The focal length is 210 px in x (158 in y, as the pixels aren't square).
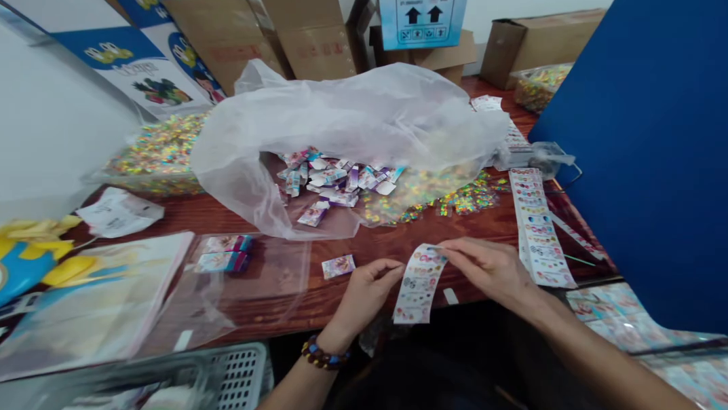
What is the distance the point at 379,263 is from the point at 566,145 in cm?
54.4

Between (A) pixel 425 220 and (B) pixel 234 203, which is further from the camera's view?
(A) pixel 425 220

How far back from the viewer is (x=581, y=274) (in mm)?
336

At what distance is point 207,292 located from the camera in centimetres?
38.6

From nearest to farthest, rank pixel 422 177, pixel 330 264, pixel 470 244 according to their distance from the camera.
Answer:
1. pixel 470 244
2. pixel 330 264
3. pixel 422 177

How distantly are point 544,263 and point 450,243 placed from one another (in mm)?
247

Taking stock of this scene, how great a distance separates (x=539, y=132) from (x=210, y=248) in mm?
840

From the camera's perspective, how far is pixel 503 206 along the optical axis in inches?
17.82

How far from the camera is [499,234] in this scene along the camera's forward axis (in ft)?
1.351

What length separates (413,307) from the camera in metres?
0.326

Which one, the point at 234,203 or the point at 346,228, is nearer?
the point at 234,203

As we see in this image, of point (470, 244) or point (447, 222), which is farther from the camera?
point (447, 222)

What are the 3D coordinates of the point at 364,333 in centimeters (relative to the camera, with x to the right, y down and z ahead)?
(1.0, 65.2, 87.0)

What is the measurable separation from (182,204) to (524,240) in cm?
83.8

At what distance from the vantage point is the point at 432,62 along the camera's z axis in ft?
2.057

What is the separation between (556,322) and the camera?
0.653 feet

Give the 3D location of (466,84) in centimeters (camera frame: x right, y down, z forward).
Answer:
(53.1, -83.1, 99.2)

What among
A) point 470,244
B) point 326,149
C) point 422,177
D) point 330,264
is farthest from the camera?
point 422,177

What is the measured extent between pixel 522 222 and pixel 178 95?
45.46 inches

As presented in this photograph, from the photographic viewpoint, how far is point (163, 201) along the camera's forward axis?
0.676 meters

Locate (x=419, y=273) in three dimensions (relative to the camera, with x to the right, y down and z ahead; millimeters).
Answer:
(83, 133, 314)

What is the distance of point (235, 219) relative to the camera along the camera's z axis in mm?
557

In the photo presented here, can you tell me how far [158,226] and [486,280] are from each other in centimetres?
76.3
